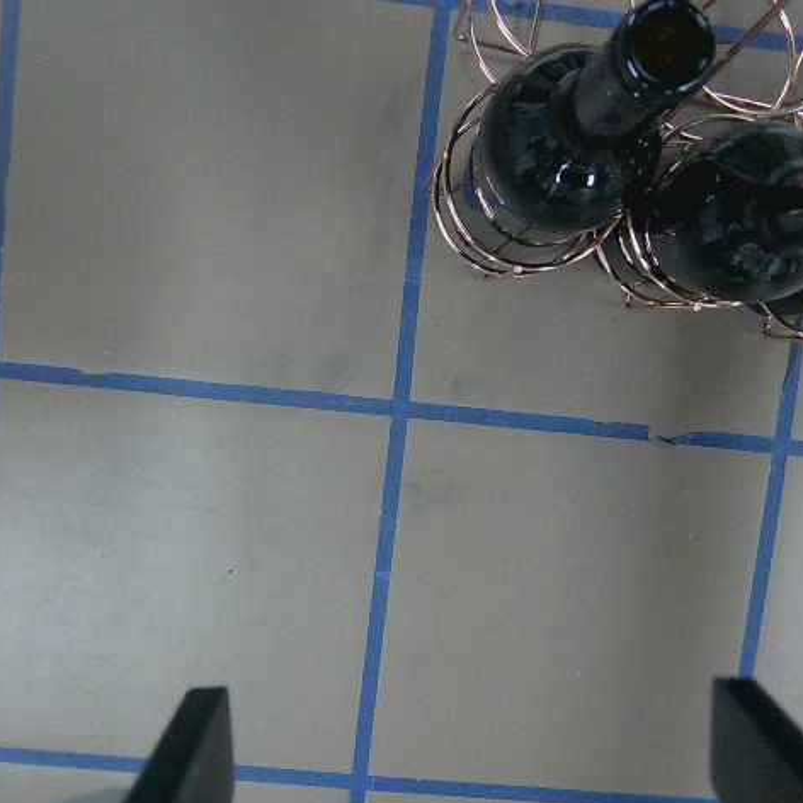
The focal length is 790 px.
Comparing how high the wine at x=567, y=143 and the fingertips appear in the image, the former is higher.
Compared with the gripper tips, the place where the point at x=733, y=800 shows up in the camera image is lower.
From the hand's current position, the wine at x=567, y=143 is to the right.
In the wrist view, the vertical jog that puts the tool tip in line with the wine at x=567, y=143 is 0.14 m up.
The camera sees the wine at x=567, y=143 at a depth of 0.28 m.
